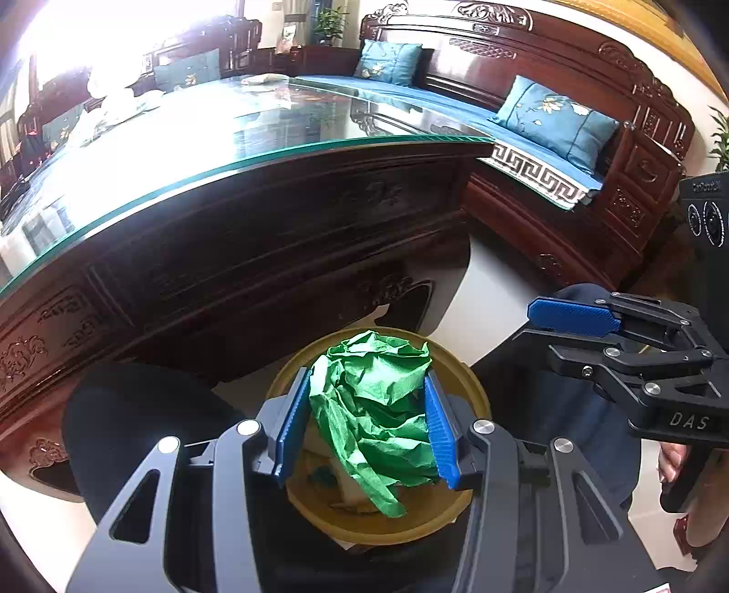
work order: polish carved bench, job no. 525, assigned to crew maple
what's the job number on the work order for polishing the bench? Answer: the job number is 525.
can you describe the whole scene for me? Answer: it's a room with dark carved wooden furniture, including a glass-topped table and a long bench with blue padding. a gripper reaches in from the bottom above a round bin on the floor, and another gripper shows on the right. there's bright light at the upper left and some green plants in the background.
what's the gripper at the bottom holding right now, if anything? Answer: it's holding a crumpled piece of green paper between its jaws.
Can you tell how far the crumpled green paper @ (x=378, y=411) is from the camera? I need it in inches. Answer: The depth is 4.0 inches.
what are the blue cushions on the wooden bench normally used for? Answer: they're normally used to make sitting or leaning back more comfortable.
